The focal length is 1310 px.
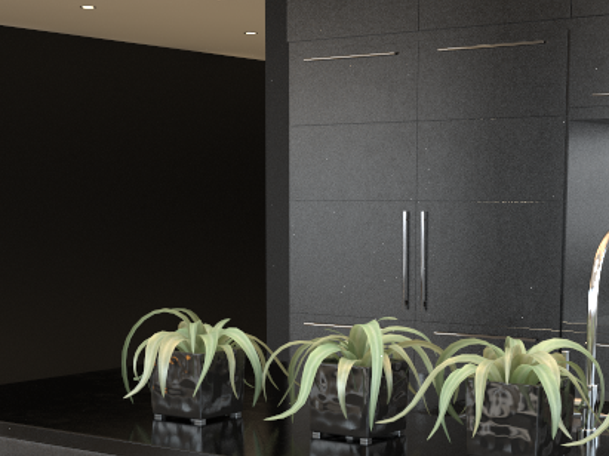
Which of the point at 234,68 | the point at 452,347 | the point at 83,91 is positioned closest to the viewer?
the point at 452,347

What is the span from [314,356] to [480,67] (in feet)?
10.7

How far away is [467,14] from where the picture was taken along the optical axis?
221 inches

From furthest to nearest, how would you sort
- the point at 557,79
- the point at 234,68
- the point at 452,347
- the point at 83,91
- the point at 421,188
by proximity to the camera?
the point at 234,68 → the point at 83,91 → the point at 421,188 → the point at 557,79 → the point at 452,347

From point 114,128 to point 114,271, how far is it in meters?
1.11

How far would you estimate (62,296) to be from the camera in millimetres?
9883

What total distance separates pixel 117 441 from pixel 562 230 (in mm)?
3180

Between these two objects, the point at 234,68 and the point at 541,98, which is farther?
the point at 234,68

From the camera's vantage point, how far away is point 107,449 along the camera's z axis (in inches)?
101

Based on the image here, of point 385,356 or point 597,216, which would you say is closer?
point 385,356

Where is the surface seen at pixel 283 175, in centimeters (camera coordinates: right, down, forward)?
(-10, -24, 624)

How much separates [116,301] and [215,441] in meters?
7.92

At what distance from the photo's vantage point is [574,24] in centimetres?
532

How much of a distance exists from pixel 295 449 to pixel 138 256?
819cm

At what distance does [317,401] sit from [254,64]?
30.4ft

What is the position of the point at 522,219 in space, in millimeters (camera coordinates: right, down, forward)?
(905, -30, 5465)

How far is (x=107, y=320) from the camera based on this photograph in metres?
10.3

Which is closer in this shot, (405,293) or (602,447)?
(602,447)

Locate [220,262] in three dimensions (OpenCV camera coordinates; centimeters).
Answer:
(-73, 31, 1132)

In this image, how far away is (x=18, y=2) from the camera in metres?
8.38

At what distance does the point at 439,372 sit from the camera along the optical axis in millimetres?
2421

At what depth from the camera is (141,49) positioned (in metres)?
10.6

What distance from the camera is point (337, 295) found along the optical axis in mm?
6045
